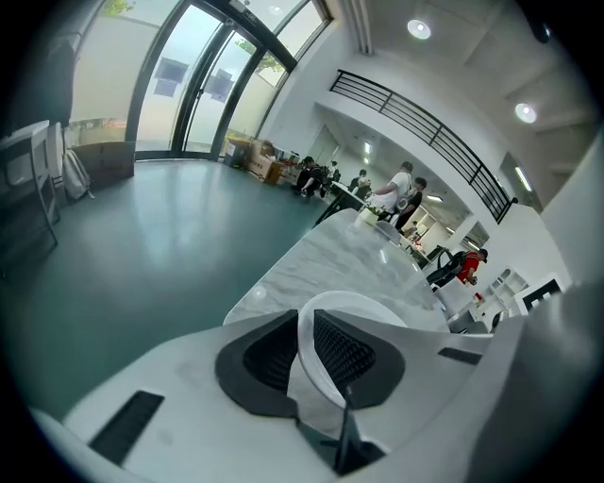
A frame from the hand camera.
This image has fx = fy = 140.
depth at the surface at (388, 130) = 258 cm
range the surface at (246, 260) to the surface at (244, 297) = 103 cm
the surface at (244, 297) z-depth = 16 cm
straight-line distance the surface at (388, 130) to the surface at (361, 159) = 280 cm
the surface at (361, 159) depth estimate = 524 cm
which nearer the surface at (246, 260) or the surface at (410, 127) = the surface at (246, 260)
the surface at (293, 157) range from camera = 338 cm
estimated depth of the surface at (403, 122) = 242 cm
